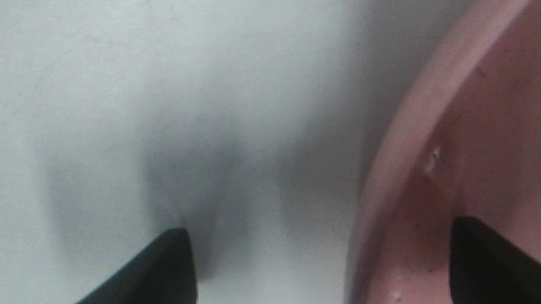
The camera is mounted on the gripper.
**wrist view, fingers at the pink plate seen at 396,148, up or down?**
Up

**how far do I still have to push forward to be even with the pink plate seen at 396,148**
0.007 metres

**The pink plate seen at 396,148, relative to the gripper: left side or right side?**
Right

